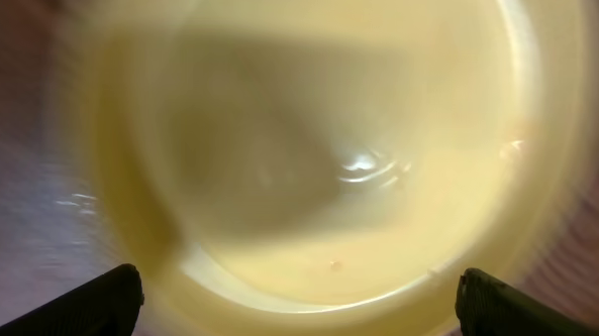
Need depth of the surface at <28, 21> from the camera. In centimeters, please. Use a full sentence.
Seen from the camera, the surface at <28, 21> lies at a depth of 10.2cm.
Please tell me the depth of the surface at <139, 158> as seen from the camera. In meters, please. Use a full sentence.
The distance between the lens and the surface at <139, 158> is 0.124m.
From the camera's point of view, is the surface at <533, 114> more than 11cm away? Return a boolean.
True
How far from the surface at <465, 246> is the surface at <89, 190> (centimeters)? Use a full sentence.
The direct distance between the surface at <89, 190> and the surface at <465, 246> works out to 17.1cm.
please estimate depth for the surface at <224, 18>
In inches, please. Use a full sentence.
The camera is separated from the surface at <224, 18> by 4.3in.
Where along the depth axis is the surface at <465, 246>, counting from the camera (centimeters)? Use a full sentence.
The estimated depth of the surface at <465, 246> from the camera is 16.3cm.
